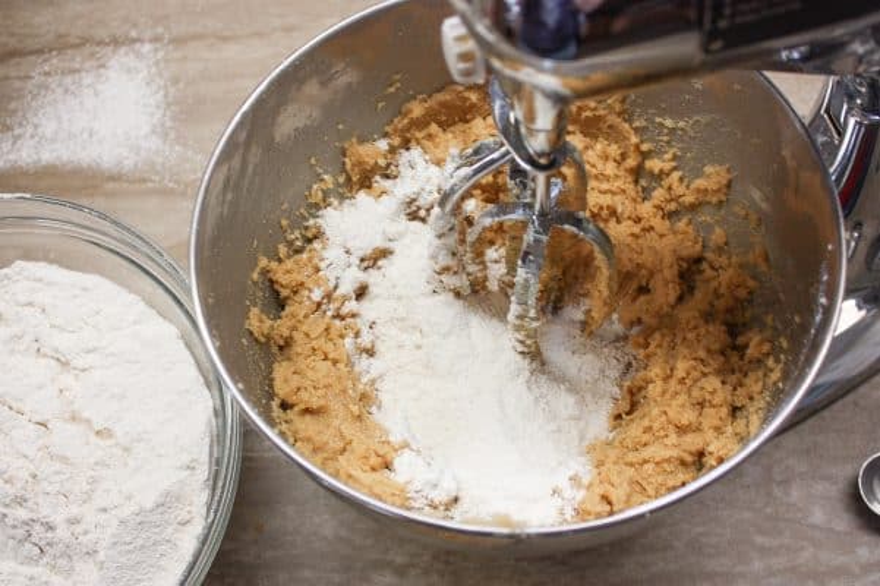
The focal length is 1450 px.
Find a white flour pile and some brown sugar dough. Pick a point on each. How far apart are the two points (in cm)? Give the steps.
White flour pile: pixel (466, 369), depth ~ 52.3 cm
Brown sugar dough: pixel (650, 298), depth ~ 52.2 cm
Gap in the image plane ~ 7.1 cm
Depth gap = 52.3 - 52.2 = 0.1 cm
Straight-line distance = sqrt(gap in the image plane**2 + depth gap**2) = sqrt(7.1**2 + 0.1**2) = 7.1 cm
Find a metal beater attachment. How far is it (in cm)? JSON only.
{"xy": [530, 213], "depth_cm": 49.1}
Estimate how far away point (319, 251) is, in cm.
53.4
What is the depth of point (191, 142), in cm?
60.1
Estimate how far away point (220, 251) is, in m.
0.494
